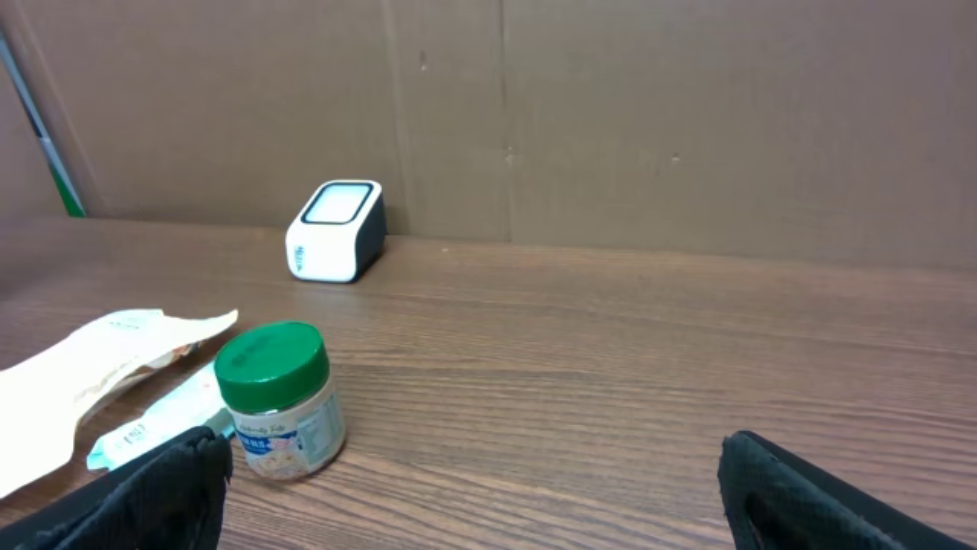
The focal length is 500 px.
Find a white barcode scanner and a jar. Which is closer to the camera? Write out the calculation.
White barcode scanner: at (338, 229), depth ≈ 55.8 cm
Jar: at (277, 382), depth ≈ 28.7 cm
Compare the depths: 28.7 < 55.8
Closer to the camera: jar
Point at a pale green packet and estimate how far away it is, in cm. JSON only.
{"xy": [188, 407], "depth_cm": 35.6}
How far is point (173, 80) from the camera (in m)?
0.719
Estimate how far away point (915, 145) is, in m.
0.481
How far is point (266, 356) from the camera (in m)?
0.304
